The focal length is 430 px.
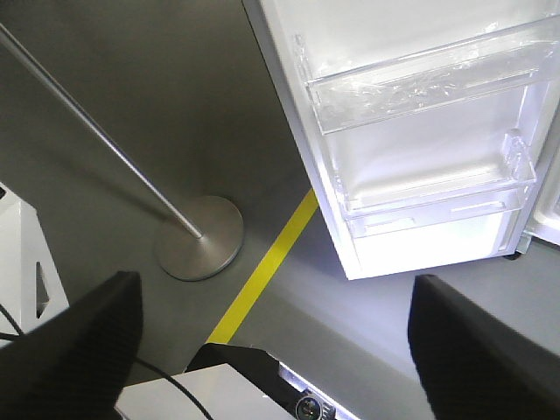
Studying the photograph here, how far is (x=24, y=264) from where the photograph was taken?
607mm

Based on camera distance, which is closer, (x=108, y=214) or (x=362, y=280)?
(x=362, y=280)

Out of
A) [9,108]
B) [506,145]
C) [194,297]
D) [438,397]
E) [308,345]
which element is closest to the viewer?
[438,397]

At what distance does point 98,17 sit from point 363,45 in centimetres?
231.2

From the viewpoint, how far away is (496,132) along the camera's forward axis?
2.078 feet

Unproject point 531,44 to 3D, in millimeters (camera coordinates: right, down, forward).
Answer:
(258, -161, 450)

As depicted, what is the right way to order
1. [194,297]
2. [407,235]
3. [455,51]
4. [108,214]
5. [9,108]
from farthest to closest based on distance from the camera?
1. [9,108]
2. [108,214]
3. [194,297]
4. [407,235]
5. [455,51]

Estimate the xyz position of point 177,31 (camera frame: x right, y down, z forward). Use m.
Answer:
(-0.490, -0.785, 2.020)

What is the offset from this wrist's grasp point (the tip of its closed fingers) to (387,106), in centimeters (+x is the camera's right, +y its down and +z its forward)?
(11.6, -13.2, 35.6)

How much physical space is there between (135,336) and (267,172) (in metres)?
1.288

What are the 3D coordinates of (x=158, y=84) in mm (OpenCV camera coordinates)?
(-528, -490, 1851)

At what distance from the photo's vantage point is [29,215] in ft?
2.216

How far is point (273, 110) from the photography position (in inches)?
60.66

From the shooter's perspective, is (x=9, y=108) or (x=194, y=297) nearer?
(x=194, y=297)

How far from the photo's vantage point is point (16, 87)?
227.5cm

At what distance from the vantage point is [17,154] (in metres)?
1.934

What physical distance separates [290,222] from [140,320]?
3.751ft

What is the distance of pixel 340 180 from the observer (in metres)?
0.685

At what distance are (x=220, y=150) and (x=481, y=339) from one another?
1466 mm

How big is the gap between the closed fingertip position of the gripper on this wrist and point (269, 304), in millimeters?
1051

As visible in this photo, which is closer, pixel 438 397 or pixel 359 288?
pixel 438 397

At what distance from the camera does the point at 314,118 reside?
53.8 centimetres

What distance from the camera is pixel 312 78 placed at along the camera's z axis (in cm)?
49.3

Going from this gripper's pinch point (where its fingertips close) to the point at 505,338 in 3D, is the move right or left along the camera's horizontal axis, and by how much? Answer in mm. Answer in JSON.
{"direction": "right", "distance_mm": 44}

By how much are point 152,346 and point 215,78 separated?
3.445 feet

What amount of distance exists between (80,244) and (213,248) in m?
0.549

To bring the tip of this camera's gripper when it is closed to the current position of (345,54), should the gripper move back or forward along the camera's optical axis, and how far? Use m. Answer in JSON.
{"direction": "forward", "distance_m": 0.380}
